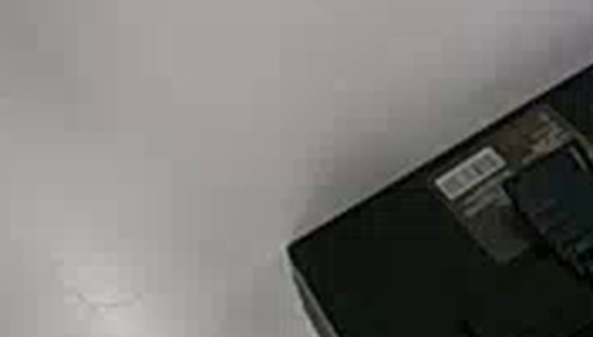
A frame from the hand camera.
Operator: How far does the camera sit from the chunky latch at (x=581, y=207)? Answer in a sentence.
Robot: It's about 477 mm away.
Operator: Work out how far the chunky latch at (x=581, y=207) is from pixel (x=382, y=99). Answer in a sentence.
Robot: That's roughly 147 mm.
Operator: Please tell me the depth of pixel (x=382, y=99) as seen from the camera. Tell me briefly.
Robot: Roughly 442 mm from the viewpoint.
